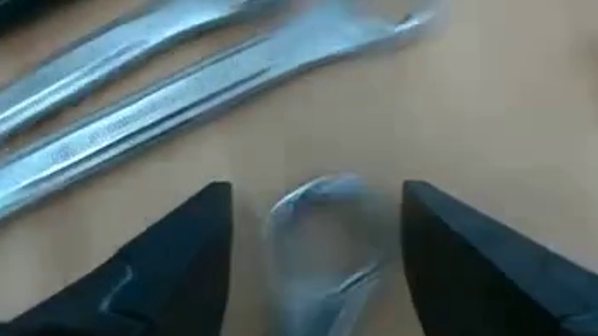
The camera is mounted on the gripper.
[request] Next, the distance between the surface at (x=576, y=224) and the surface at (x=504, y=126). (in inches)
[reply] That's roughly 0.9 in.
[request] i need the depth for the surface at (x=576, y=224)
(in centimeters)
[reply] Around 11.5 cm.
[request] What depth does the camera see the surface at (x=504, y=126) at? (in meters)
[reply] About 0.120 m from the camera.
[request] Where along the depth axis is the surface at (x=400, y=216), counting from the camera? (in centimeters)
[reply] 11.2 cm or so.
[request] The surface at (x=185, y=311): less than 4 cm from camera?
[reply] No.
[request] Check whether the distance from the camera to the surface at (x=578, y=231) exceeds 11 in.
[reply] No.
